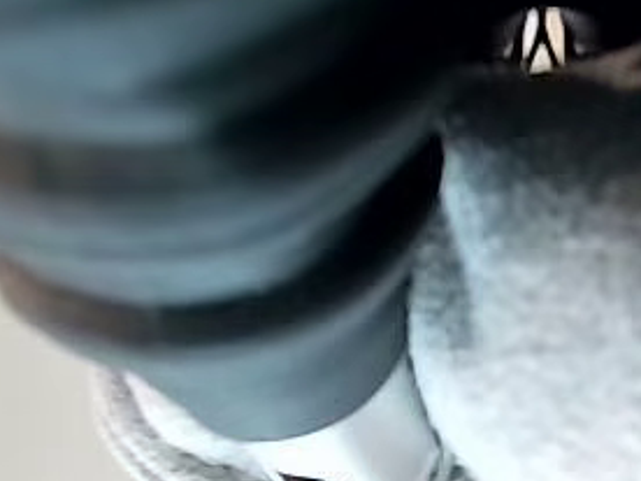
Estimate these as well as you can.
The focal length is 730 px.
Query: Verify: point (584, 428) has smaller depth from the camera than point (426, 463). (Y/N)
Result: Y
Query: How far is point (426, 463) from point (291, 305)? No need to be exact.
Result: 3 centimeters
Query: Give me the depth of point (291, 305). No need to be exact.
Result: 6 centimeters
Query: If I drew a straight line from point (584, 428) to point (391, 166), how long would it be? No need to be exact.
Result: 3 centimeters
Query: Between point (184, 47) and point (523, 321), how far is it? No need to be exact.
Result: 4 centimeters
